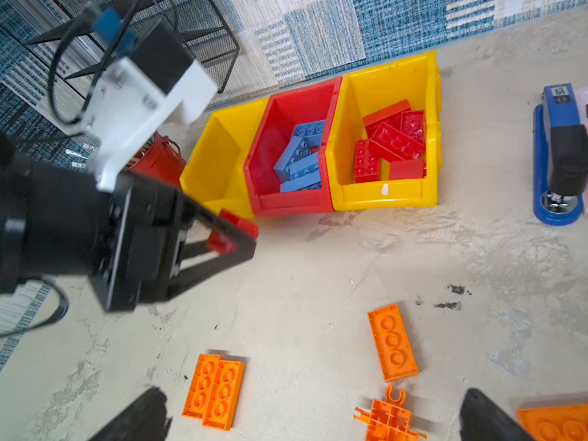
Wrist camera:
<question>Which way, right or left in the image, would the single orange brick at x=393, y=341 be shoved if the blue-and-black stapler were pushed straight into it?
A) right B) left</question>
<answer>B</answer>
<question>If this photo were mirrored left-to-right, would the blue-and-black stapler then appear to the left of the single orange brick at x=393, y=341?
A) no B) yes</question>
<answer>B</answer>
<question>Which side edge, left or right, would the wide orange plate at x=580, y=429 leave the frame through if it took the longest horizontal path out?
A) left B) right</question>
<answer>A</answer>
